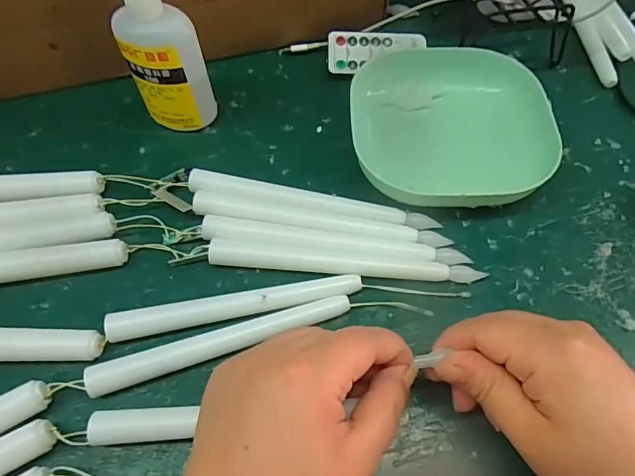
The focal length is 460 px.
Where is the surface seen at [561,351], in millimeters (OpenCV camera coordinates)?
(107, 50, 198)

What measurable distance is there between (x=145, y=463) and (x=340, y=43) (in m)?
0.341

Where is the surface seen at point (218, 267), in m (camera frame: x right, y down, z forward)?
(-0.065, 0.020, 0.305)

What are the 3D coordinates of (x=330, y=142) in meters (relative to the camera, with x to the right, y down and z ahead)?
(0.010, -0.075, 0.362)

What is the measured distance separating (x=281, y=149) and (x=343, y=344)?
203mm

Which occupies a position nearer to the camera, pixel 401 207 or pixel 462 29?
pixel 401 207

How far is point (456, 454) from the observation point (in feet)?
0.802

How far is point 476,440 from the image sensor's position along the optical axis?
246mm

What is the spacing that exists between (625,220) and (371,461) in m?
0.249

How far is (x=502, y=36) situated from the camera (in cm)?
42.3

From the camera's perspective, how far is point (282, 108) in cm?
38.5

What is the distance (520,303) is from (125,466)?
246 millimetres

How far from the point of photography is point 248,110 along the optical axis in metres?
0.385

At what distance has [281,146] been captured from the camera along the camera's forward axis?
0.362m

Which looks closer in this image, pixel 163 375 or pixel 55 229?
pixel 163 375

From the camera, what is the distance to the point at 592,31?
1.302ft

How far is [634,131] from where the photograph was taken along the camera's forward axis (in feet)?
1.172

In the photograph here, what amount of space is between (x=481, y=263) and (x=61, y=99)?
1.211 ft

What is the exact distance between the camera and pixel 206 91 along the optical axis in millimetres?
351

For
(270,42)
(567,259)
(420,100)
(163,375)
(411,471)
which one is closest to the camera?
(411,471)

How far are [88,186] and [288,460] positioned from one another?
0.246m

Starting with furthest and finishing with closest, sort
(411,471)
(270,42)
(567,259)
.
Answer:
1. (270,42)
2. (567,259)
3. (411,471)

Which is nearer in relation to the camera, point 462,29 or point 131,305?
point 131,305
